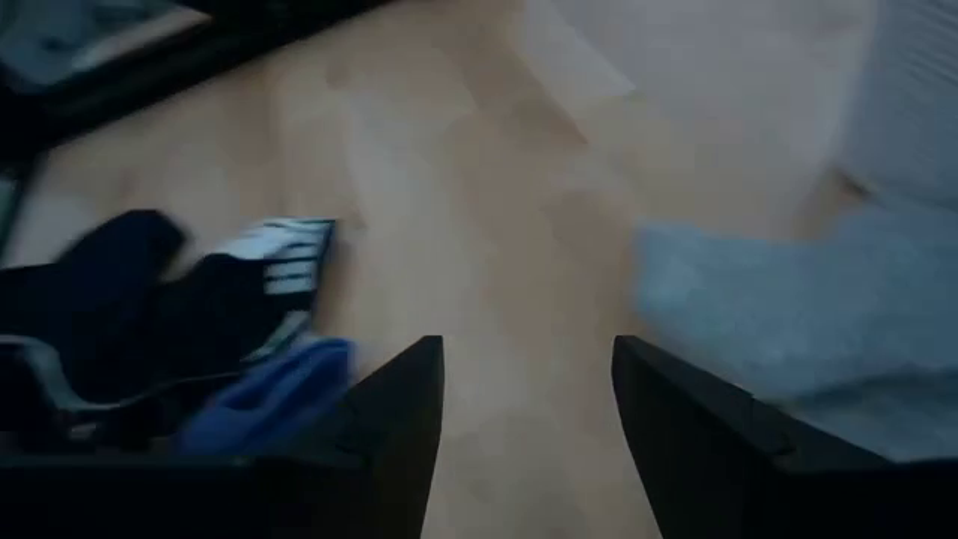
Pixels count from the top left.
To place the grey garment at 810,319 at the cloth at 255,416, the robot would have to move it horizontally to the left in the image.
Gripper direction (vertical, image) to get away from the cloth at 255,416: up.
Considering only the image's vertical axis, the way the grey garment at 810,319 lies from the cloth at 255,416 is up.
